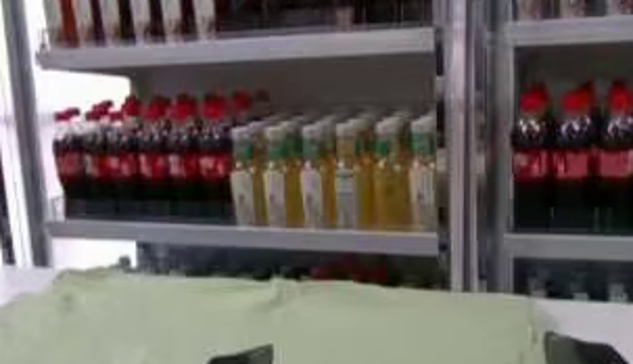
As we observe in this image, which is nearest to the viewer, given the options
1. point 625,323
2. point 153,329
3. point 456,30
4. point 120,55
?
point 625,323

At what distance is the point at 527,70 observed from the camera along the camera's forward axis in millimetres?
1402

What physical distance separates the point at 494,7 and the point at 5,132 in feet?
6.203

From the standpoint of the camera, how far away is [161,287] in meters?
0.769

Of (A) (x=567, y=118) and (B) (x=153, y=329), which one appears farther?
(A) (x=567, y=118)

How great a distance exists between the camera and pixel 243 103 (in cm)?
147.9

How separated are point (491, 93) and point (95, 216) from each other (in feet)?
2.875

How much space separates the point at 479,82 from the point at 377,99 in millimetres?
502

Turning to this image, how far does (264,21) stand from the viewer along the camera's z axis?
1.343m

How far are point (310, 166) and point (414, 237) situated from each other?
245mm

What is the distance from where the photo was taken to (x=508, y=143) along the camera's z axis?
117.5 cm

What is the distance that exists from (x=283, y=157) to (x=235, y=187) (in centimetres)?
11.3

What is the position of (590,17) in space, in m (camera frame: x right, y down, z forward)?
(0.439, -0.263, 1.077)

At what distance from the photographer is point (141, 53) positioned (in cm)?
141.6

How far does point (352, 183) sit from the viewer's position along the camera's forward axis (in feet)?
4.181

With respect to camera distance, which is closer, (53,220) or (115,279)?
(115,279)

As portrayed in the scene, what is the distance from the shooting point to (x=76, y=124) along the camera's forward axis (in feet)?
5.032

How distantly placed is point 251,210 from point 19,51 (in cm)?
136.6

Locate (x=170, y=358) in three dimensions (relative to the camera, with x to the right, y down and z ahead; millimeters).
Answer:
(-119, 147, 586)

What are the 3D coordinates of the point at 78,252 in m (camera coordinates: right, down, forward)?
(-0.782, 0.235, 2.393)

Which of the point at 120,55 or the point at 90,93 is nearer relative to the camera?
the point at 120,55

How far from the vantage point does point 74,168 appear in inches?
59.87

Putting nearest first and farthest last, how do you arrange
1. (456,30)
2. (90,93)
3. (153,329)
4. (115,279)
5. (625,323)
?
(625,323), (153,329), (115,279), (456,30), (90,93)
